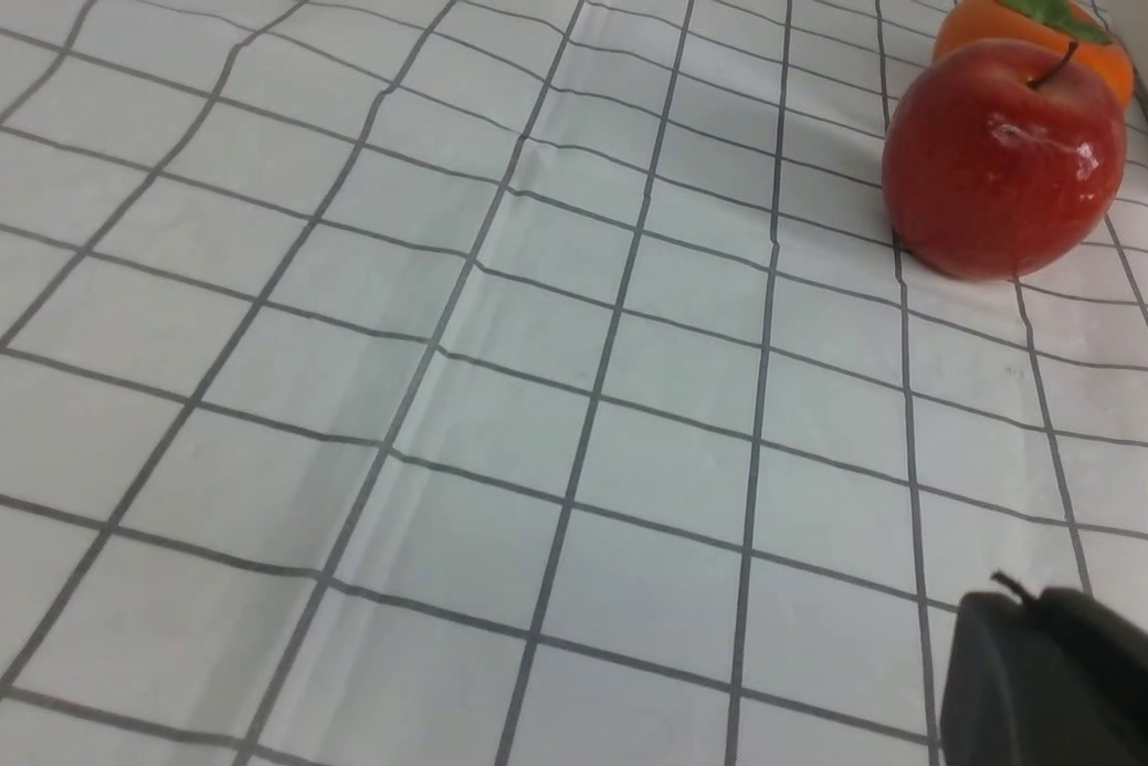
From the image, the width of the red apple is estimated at 8 centimeters.
